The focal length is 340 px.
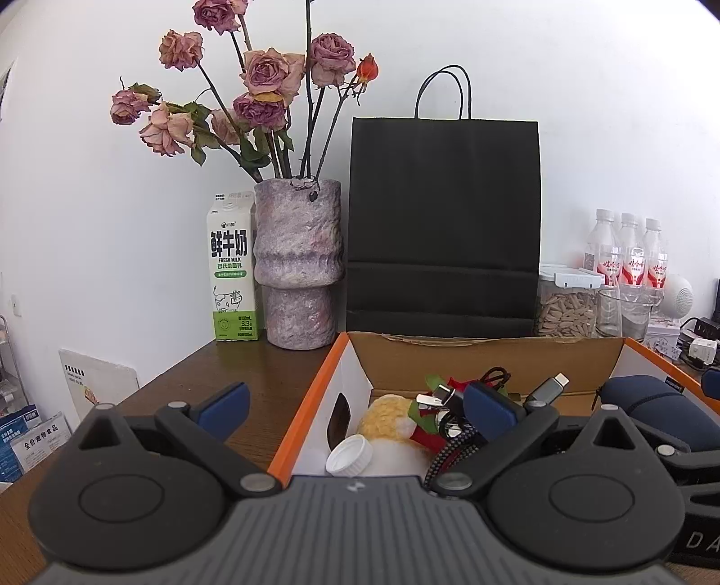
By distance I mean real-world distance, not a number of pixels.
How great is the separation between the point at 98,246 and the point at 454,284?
0.803 metres

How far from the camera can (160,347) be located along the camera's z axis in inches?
26.22

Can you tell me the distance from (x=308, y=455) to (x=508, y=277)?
0.340m

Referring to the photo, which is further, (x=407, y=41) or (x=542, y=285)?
(x=407, y=41)

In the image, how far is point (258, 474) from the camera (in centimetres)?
6.1

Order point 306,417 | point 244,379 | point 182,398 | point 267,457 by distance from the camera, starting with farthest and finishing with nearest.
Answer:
point 244,379
point 182,398
point 267,457
point 306,417

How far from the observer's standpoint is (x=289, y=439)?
6.48 inches

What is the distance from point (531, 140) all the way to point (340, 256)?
30.7cm

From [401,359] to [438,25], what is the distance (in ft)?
1.821

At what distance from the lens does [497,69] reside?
431 millimetres

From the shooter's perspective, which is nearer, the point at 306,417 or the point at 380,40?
the point at 306,417

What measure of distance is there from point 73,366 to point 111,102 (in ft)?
2.551

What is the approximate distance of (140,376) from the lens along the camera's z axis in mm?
703

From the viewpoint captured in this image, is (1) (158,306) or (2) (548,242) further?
(1) (158,306)

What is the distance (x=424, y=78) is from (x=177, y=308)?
64.4cm

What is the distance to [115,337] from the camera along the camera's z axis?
691mm

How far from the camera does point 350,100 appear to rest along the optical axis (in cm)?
48.7

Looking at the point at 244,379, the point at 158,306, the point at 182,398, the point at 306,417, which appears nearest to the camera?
the point at 306,417

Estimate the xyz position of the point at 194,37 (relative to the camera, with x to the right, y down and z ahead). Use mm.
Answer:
(-226, -365, 315)

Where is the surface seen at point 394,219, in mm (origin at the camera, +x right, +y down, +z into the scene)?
(48, -104, 420)

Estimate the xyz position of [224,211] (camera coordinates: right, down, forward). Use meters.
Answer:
(-0.201, -0.136, 0.470)

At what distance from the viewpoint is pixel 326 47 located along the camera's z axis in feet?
1.020

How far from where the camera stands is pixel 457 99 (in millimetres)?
458
